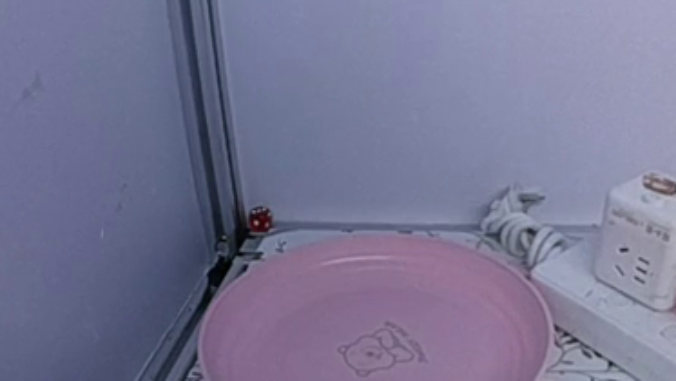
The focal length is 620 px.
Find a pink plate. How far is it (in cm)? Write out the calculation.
Location: (359, 349)
Edges: (200, 348), (546, 348)
Apparent span = 546 − 200 = 346 px
Physical span ≈ 19.0 cm
Distance = focal length × physical span / apparent span = 620 × 19.0 / 346 = 34.0 cm
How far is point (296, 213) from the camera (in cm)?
55.1
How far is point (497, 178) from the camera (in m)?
0.499
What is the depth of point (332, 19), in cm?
46.9
